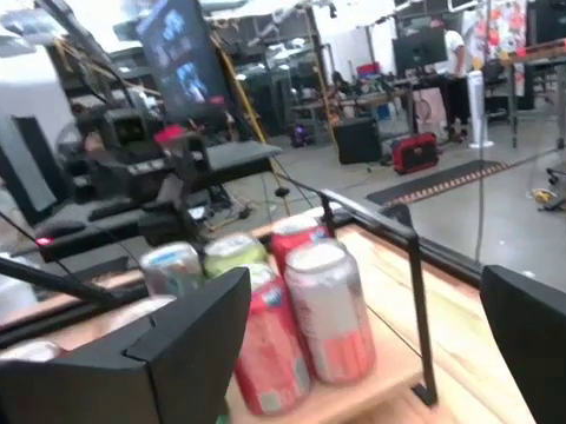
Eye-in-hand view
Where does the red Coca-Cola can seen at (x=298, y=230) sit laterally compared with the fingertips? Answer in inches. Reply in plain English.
1.9 inches left.
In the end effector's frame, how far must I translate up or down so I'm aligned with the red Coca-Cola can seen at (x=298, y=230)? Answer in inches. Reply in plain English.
Move 4.0 inches down.
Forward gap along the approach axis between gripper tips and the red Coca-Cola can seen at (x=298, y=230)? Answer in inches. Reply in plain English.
Estimated 11.0 inches.
